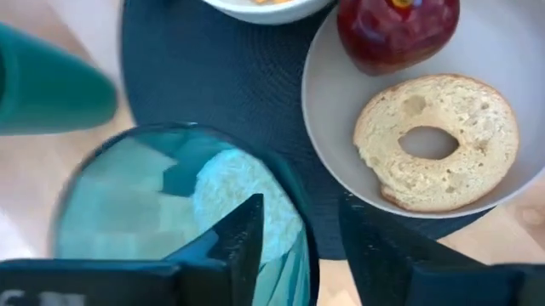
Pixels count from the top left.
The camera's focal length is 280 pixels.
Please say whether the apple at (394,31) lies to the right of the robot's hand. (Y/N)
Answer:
Y
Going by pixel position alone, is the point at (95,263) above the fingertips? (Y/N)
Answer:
N.
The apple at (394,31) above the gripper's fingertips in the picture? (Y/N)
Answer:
Y.
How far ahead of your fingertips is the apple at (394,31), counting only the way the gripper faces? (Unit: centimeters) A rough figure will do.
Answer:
Approximately 6 centimeters.
